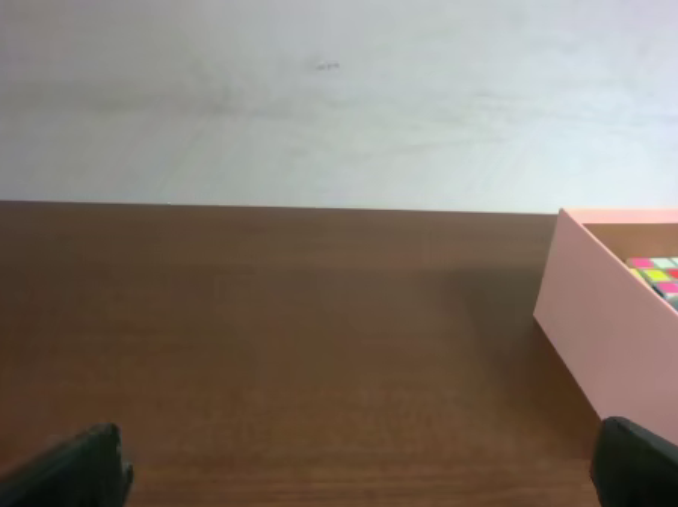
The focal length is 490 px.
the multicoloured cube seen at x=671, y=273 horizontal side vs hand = Right.
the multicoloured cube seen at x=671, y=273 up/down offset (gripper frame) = 0.096 metres down.
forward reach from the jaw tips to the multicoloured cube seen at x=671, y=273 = 0.272 metres.
